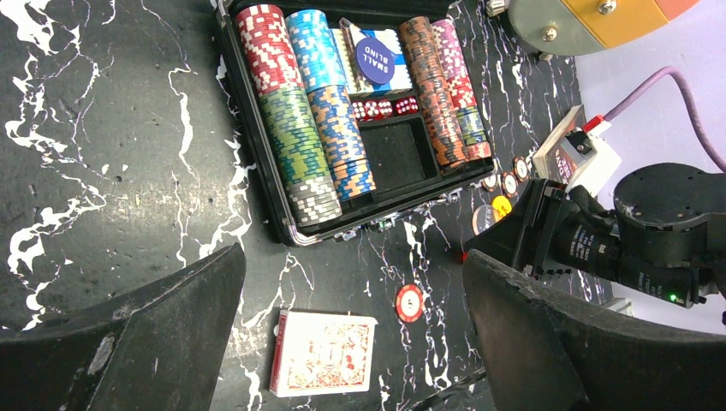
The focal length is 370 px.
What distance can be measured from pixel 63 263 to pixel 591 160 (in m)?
0.435

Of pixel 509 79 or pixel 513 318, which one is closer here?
pixel 513 318

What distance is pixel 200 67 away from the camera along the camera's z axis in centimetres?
29.9

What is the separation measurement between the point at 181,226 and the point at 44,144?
0.319 ft

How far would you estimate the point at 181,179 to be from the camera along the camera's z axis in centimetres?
28.1

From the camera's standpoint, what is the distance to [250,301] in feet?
0.988

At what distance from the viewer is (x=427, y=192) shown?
0.388m

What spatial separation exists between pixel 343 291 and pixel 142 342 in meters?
0.282

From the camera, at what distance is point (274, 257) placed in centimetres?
31.8

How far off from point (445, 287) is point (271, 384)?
9.08 inches

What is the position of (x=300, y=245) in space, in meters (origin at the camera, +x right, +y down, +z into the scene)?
(-0.044, 0.028, 0.292)

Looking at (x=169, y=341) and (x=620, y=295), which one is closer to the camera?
(x=169, y=341)

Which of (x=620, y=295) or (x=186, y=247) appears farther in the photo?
(x=620, y=295)

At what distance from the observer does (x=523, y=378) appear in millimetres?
94

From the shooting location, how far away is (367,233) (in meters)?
0.379

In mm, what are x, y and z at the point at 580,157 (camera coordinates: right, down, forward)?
(217, -50, 355)

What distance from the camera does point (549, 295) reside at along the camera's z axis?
3.62 inches
